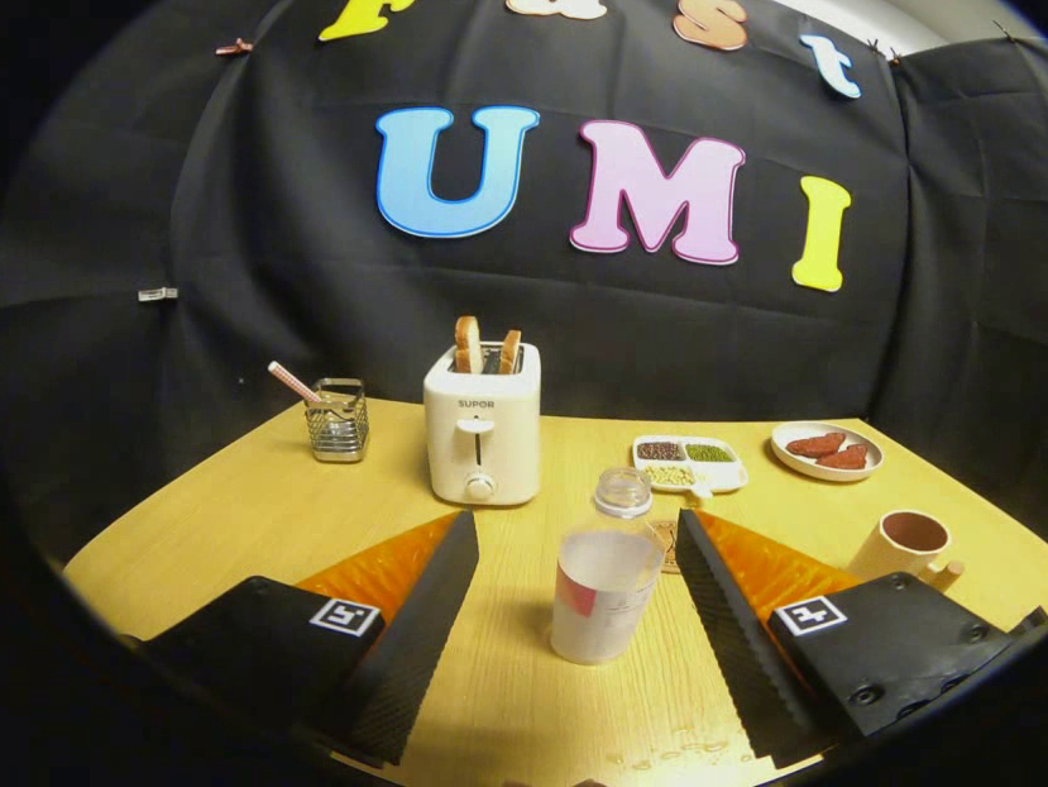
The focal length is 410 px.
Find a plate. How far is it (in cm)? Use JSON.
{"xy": [808, 428], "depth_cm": 66.1}
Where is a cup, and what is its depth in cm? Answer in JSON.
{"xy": [909, 538], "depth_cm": 26.0}
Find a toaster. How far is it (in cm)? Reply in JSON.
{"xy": [482, 405], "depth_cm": 37.6}
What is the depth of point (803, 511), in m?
0.430
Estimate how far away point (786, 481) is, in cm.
51.0
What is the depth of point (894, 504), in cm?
42.6
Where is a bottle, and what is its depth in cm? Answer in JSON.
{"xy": [611, 548], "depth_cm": 18.6}
